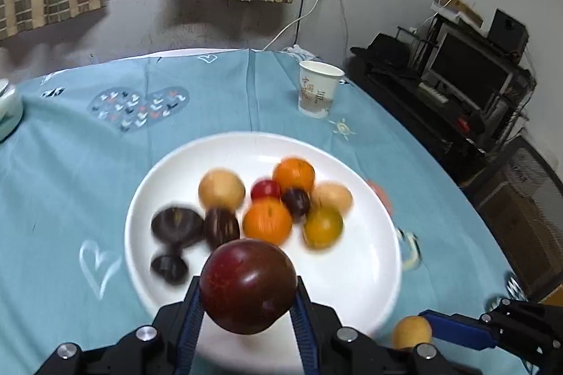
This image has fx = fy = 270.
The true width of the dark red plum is 3.9 cm.
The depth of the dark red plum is 9.6 cm.
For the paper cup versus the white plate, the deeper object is the paper cup.
